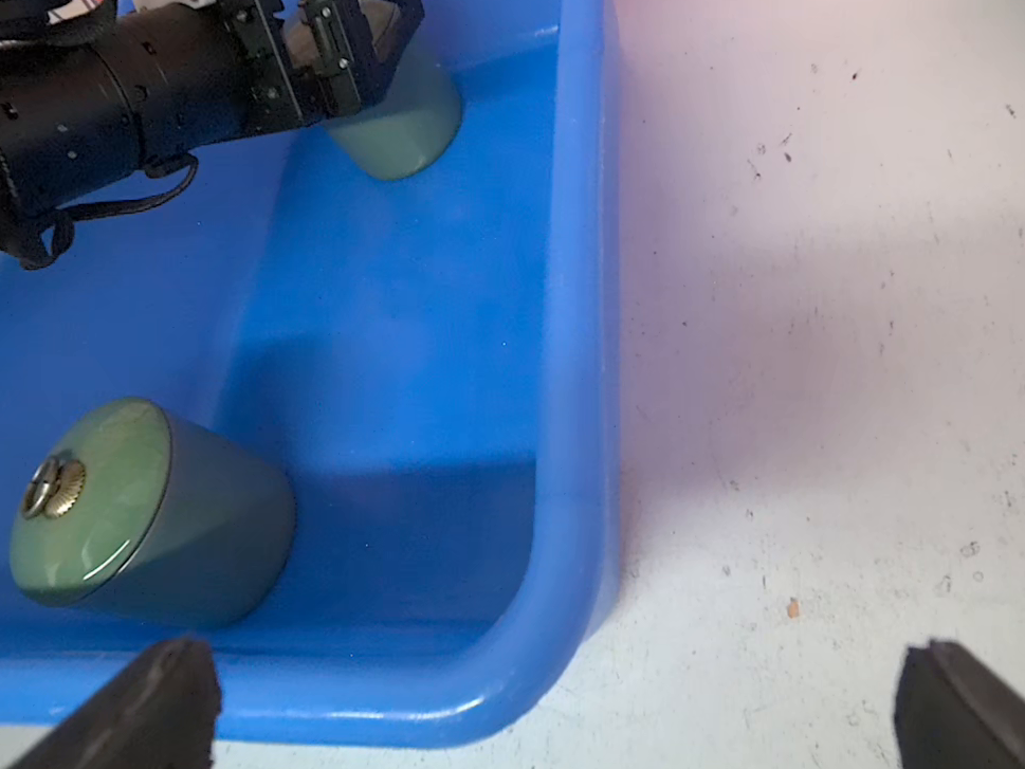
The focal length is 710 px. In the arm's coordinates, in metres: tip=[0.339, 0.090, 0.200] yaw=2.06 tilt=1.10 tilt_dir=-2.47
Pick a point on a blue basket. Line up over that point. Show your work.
Blue basket: at (373, 326)
Going straight down, the gripper lands at: (759, 760)
Offset right in the picture ≈ -0.186 m
Offset up in the picture ≈ 0.195 m
Picture right, in the arm's axes = (cos(yaw), sin(yaw)) = (cos(2.06), sin(2.06)) = (-0.470, 0.883)
Picture up, in the arm's axes = (-sin(yaw), cos(yaw)) = (-0.883, -0.470)
Move = offset right × picture right + offset up × picture up = -0.186 × (-0.470, 0.883) + 0.195 × (-0.883, -0.470) = (-0.085, -0.256) m
Target = tip + move = (0.339, 0.090) + (-0.085, -0.256) = (0.254, -0.166) m
Distance to move = √((-0.085)² + (-0.256)²) = 0.270 m
Lined up before the move (within 0.02 m)? 0.270 ≥ 0.02, so no
